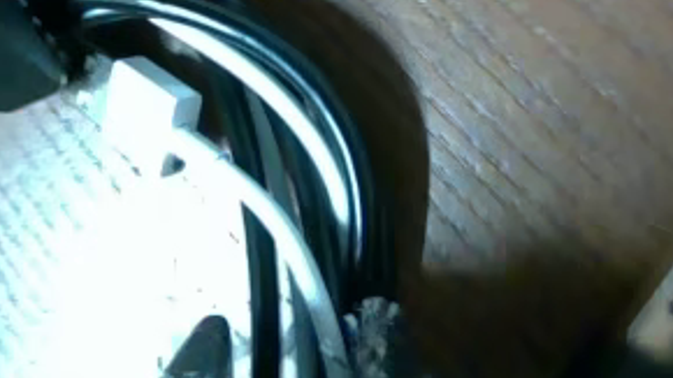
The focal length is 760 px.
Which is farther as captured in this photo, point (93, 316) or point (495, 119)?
point (93, 316)

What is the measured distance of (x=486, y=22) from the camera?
3.90 inches

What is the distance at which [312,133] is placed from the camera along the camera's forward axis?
0.323 ft

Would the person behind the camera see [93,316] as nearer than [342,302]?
No

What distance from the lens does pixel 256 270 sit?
0.104 metres

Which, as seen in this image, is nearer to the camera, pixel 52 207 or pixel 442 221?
pixel 442 221

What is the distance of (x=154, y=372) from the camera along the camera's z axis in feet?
0.393

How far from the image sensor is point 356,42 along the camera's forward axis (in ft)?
0.343

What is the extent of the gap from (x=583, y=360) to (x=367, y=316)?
2.8cm

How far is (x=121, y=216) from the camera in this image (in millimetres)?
119

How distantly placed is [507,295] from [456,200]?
0.045 feet

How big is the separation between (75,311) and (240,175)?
0.044 m

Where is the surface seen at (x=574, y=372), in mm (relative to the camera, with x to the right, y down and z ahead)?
(29, 23, 99)

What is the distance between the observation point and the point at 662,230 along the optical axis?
9.5cm

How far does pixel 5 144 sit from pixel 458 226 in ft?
0.255

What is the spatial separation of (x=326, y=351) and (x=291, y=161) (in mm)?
25

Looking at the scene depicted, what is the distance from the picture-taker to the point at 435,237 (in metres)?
0.104

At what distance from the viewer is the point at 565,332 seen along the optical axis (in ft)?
0.328

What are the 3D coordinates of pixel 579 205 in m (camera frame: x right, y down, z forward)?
(0.030, 0.002, 0.098)

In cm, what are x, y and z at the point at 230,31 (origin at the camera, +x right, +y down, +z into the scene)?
(-1.4, -2.1, 9.9)
